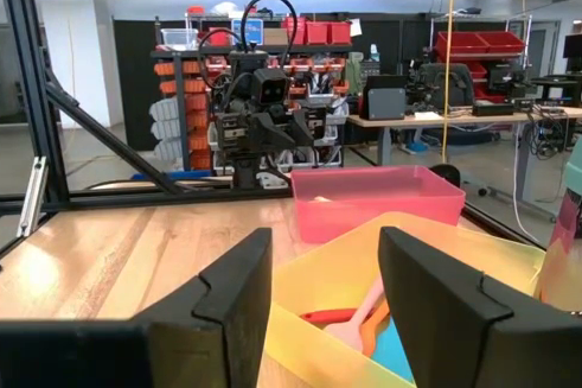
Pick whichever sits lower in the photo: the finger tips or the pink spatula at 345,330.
The pink spatula at 345,330.

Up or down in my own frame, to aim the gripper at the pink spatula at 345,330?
Down.

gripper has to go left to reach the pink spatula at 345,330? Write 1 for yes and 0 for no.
0

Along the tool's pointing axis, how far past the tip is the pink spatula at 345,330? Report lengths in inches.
7.5 in.

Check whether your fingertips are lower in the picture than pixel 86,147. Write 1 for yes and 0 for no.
1.

